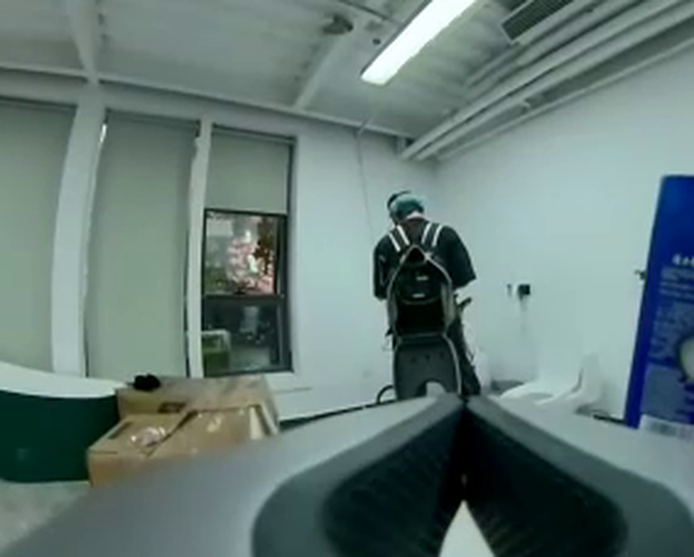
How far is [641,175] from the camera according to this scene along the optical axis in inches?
69.55

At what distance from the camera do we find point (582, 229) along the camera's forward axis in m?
2.225

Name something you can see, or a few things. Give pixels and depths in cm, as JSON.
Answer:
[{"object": "bottle", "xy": [692, 298], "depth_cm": 12.6}]

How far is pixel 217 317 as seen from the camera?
317.0cm

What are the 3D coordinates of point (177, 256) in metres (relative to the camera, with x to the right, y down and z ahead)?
(-1.346, -0.145, 3.016)

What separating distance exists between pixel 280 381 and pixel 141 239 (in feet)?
5.098

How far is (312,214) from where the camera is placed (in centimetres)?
334.8

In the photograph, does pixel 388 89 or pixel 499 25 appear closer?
pixel 499 25

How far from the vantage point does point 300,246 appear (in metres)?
3.291

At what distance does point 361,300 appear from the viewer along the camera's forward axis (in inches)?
136.04

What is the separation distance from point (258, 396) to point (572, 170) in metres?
2.443

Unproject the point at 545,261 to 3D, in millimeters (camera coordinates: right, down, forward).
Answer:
(1494, -96, 2547)

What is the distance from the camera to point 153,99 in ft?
9.312

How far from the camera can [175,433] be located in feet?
5.167

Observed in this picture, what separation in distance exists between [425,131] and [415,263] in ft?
7.655

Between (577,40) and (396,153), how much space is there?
2.230 m

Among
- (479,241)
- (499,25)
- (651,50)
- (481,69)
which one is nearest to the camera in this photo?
(651,50)

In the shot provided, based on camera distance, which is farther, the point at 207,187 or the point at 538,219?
the point at 207,187
